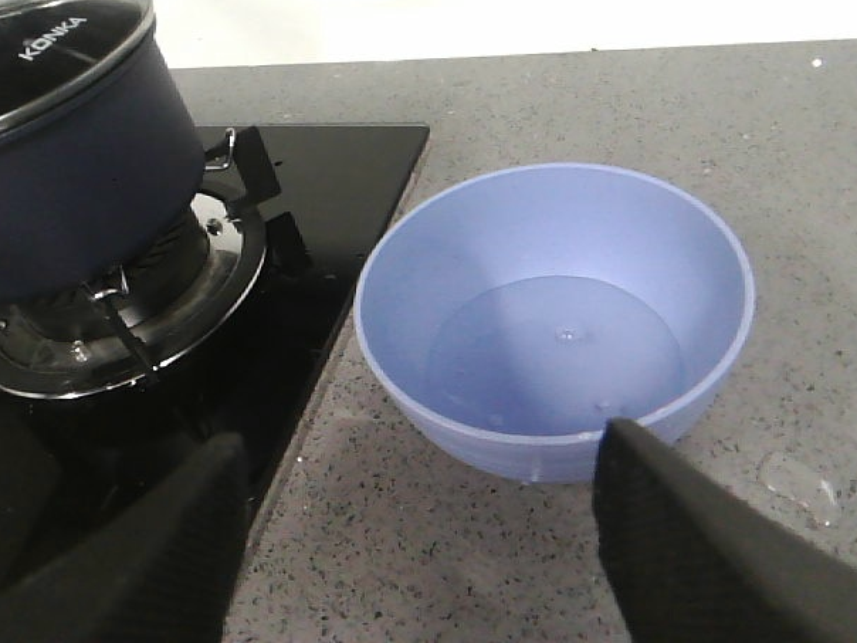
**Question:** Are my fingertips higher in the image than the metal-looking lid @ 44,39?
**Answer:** No.

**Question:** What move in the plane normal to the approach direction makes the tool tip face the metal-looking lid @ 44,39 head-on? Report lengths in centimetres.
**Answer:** To point right at the metal-looking lid @ 44,39, I need to shift 16.0cm to the left and 6.5cm up.

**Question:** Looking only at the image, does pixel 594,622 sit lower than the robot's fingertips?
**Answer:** Yes.

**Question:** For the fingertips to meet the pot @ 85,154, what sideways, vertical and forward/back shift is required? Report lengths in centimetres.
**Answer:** The fingertips will meet the pot @ 85,154 after a gripper-frame move of 13.9cm to the left, 2.1cm up and 19.6cm forward.

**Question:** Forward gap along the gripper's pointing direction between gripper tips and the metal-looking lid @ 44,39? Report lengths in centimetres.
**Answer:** The remaining forward travel before the fingers are even with the metal-looking lid @ 44,39 is 22.3cm.

